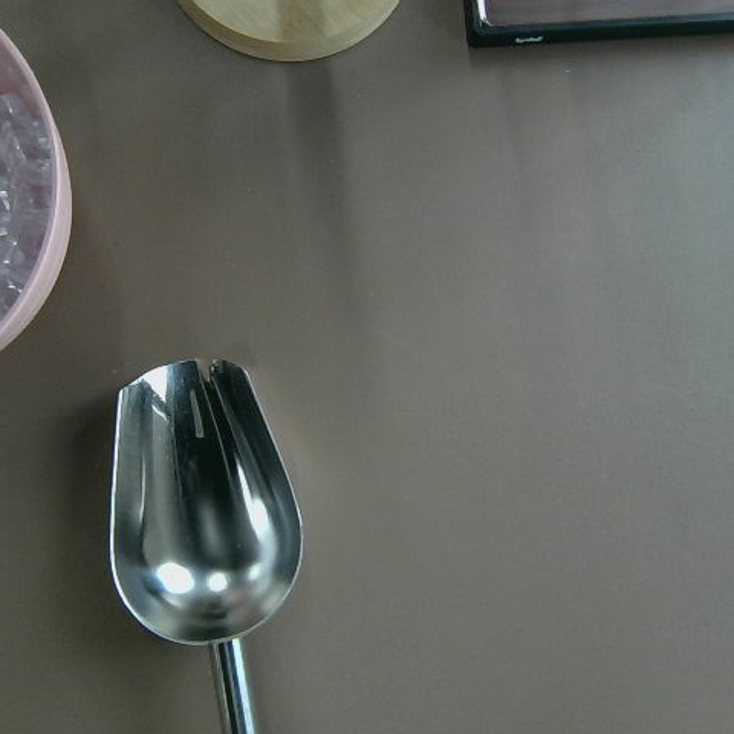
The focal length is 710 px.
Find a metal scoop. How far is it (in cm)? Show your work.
Location: (204, 508)
Endpoints: (110, 546), (300, 546)
Span in pixels = 300 - 110 = 190 px
True span ~ 9.7 cm
Distance = focal length * true span / span in pixels = 710 * 9.7 / 190 = 36.2 cm
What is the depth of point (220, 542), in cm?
37.4
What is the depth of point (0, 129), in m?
0.347
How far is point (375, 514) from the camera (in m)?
0.403
